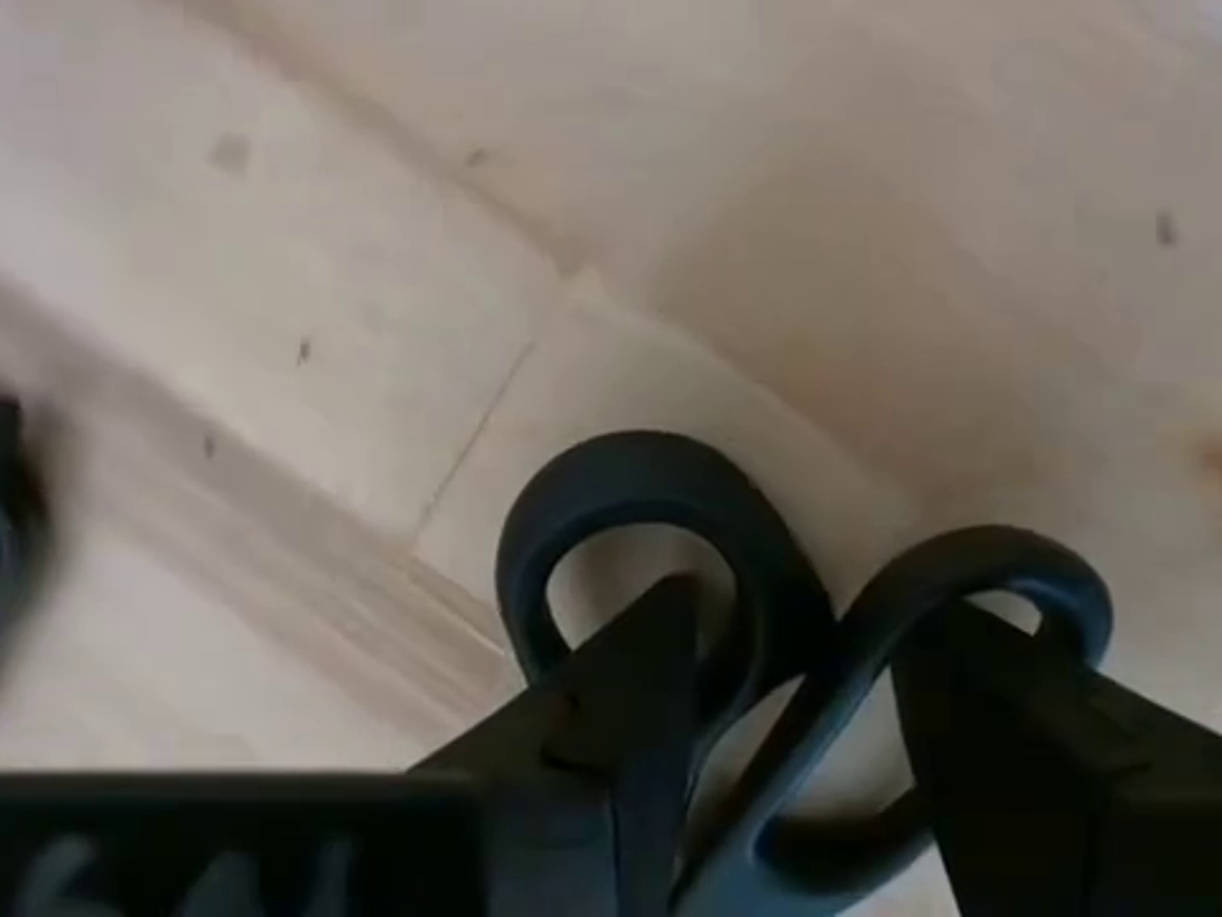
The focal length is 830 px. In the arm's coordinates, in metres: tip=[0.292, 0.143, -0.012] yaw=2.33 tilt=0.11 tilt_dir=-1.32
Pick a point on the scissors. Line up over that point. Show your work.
Scissors: at (772, 864)
Going straight down, the gripper lands at: (791, 602)
Gap right in the picture ≈ -0.001 m
Gap up in the picture ≈ -0.027 m
Picture right, in the arm's axes = (cos(yaw), sin(yaw)) = (cos(2.33), sin(2.33)) = (-0.688, 0.725)
Picture up, in the arm's axes = (-sin(yaw), cos(yaw)) = (-0.725, -0.688)
Move = gap right × picture right + gap up × picture up = -0.001 × (-0.688, 0.725) + (-0.027) × (-0.725, -0.688) = (0.020, 0.018) m
New position = tip + move = (0.292, 0.143) + (0.020, 0.018) = (0.312, 0.161) m
Length of the move = √(0.020² + 0.018²) = 0.027 m
Lined up before the move (within 0.02 m)? 0.027 ≥ 0.02, so no
